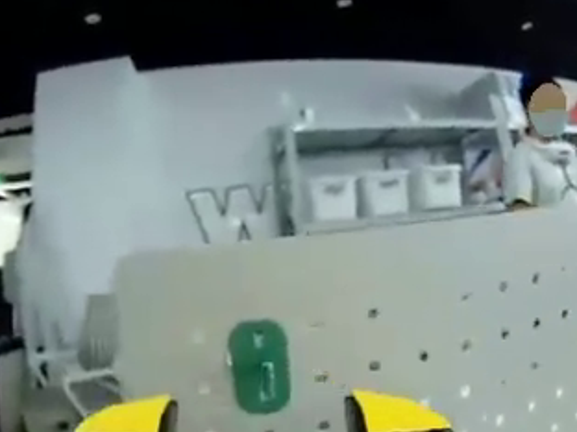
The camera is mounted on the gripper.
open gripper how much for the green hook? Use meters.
Best guess: 0.027 metres.
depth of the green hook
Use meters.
About 0.163 metres.
